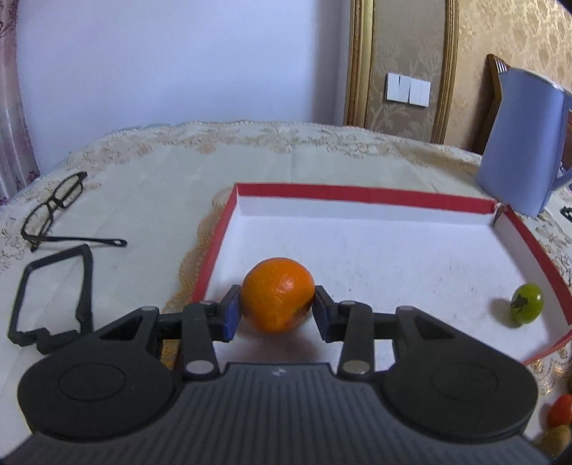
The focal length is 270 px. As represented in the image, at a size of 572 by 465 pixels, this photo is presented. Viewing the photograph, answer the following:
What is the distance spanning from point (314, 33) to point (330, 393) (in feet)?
2.894

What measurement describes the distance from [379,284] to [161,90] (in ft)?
2.752

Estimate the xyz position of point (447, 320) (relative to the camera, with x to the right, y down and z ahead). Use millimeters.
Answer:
(123, 69, 159)

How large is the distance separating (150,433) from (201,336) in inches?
1.61

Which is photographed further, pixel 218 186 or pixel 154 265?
pixel 218 186

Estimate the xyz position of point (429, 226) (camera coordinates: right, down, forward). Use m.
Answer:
(0.156, -0.001, 0.247)

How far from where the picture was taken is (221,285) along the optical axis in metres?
0.180

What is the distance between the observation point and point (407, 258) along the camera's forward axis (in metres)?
0.211

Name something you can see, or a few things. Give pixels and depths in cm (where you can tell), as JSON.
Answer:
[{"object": "red tray", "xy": [358, 193], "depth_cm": 24.3}, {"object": "green tomato", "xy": [526, 301]}]

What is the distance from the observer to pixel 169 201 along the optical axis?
0.283 meters

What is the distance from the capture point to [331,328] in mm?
101

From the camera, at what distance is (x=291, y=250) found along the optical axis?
21.7cm

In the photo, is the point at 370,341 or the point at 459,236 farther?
the point at 459,236

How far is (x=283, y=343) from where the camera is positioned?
0.150 meters

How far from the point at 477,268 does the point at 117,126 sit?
1.000 meters

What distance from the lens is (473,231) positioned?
0.243m

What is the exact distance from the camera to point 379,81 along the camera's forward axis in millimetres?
683

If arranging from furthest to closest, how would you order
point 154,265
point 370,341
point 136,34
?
point 136,34 → point 154,265 → point 370,341
